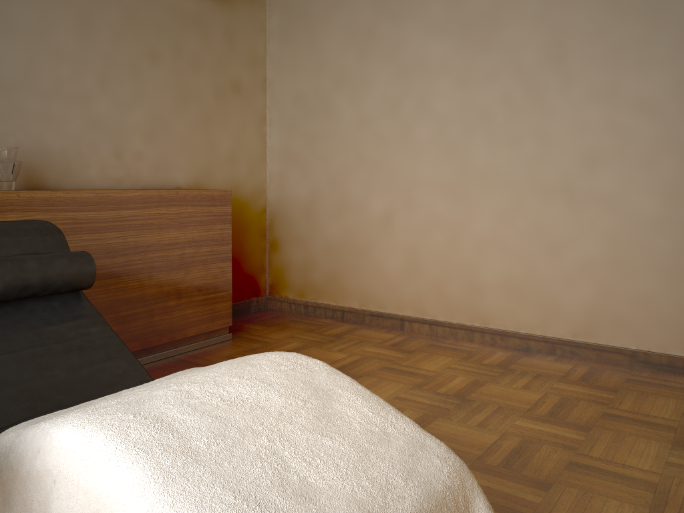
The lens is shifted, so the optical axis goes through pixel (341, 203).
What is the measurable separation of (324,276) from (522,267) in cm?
139

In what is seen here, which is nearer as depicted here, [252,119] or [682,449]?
[682,449]

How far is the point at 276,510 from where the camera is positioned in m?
0.92

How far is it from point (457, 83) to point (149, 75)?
1835mm

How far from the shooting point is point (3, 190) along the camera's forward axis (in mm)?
2562

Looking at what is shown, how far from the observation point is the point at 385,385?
2.73 meters

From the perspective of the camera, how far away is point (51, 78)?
120 inches

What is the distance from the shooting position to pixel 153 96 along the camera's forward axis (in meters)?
3.56

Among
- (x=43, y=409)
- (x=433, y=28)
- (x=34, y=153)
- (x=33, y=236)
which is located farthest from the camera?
(x=433, y=28)

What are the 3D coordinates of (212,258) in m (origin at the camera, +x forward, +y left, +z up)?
(3.38, 0.74, -0.31)

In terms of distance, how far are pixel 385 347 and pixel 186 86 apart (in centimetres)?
203

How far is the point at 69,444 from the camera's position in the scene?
1.00m

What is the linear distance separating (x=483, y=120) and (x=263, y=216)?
179 cm

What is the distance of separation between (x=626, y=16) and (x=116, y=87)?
2754 millimetres

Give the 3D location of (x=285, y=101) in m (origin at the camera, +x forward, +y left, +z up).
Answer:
(4.27, 0.41, 0.73)

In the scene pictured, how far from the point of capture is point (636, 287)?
2.97 meters

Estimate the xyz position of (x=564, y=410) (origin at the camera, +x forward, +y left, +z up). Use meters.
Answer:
(2.42, -0.91, -0.85)

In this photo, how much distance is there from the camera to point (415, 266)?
3.69m

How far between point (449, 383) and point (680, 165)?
60.1 inches

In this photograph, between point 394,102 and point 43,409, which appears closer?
point 43,409

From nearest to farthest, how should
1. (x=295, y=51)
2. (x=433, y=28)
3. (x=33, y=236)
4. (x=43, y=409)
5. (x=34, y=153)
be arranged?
(x=43, y=409) < (x=33, y=236) < (x=34, y=153) < (x=433, y=28) < (x=295, y=51)

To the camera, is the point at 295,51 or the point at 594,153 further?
the point at 295,51

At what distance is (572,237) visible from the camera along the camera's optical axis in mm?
3140
